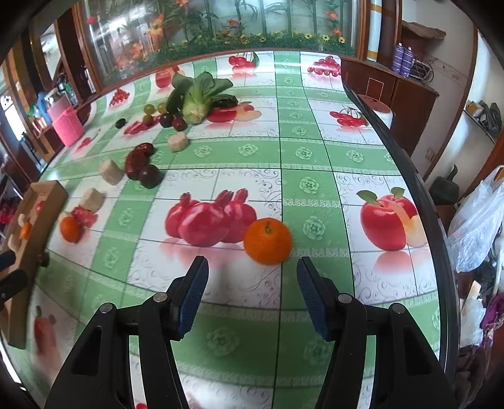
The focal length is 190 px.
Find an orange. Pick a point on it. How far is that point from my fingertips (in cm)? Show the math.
Where the fingertips would meet: pixel (251, 263), depth: about 12.9 cm
Orange: pixel (268, 239), depth: about 12.7 cm
Ahead = object depth - fingertip depth = 12.7 - 12.9 = -0.2 cm
Right of the fingertips: about 1.1 cm
Down from the fingertips: about -1.7 cm
Total distance = sqrt(ahead^2 + right^2 + down^2) = sqrt((-0.2)^2 + 1.1^2 + (-1.7)^2) = 2.0 cm
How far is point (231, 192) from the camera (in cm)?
18.8
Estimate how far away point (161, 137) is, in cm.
26.6
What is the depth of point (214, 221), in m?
0.17
